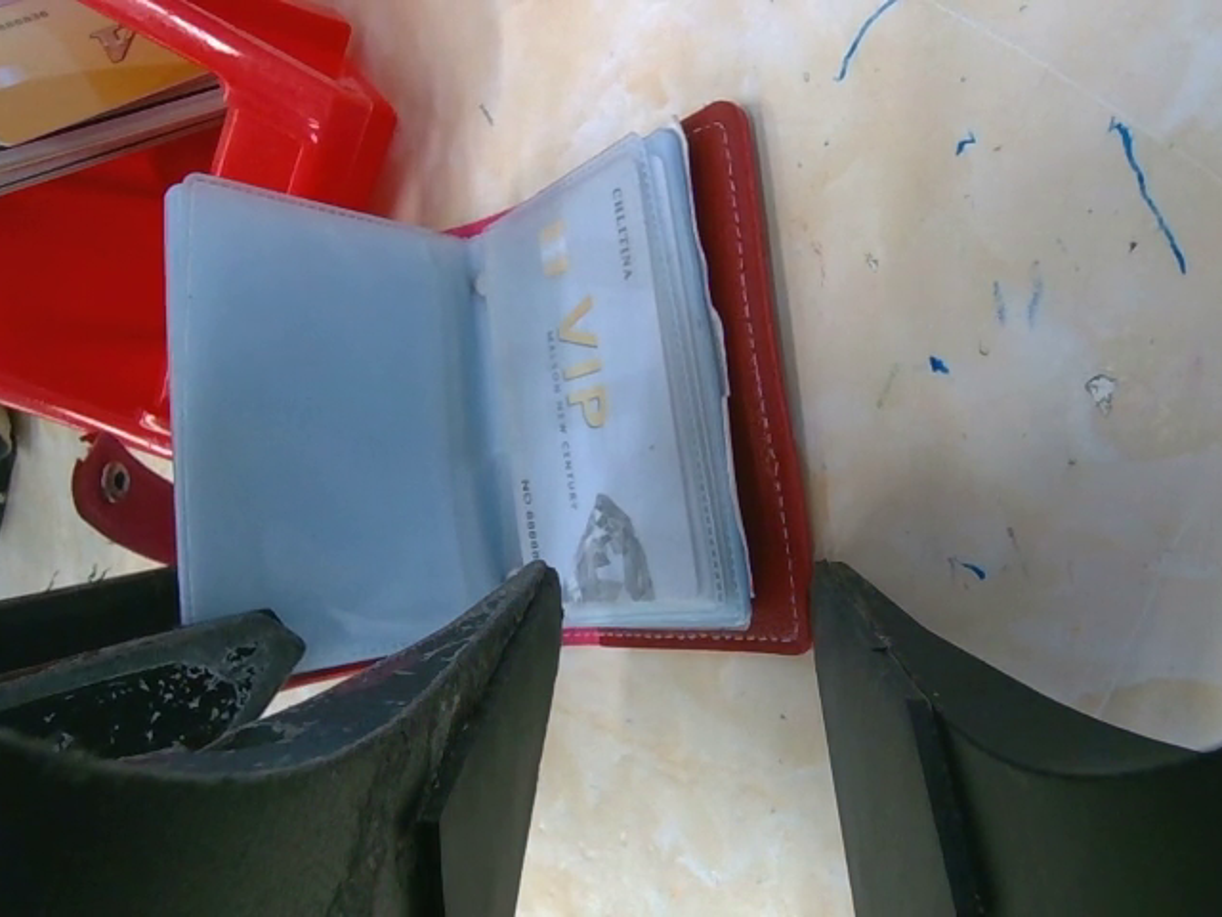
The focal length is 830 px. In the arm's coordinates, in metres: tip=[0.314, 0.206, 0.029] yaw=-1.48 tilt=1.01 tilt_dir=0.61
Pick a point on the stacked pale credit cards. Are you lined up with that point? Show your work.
Stacked pale credit cards: pixel (58, 86)
Spot straight below the gripper: (712, 572)
Gap right in the image ≈ -0.185 m
Gap up in the image ≈ 0.118 m
Image right, in the arm's axes = (cos(yaw), sin(yaw)) = (cos(-1.48), sin(-1.48)) = (0.091, -0.996)
Image up, in the arm's axes = (-sin(yaw), cos(yaw)) = (0.996, 0.091)
Move = gap right · image right + gap up · image up = -0.185 · (0.091, -0.996) + 0.118 · (0.996, 0.091) = (0.101, 0.195) m
Goal = tip + move = (0.314, 0.206) + (0.101, 0.195) = (0.415, 0.401) m
Length of the move = √(0.101² + 0.195²) = 0.220 m
Lined up (within 0.02 m)? 0.220 ≥ 0.02, so no
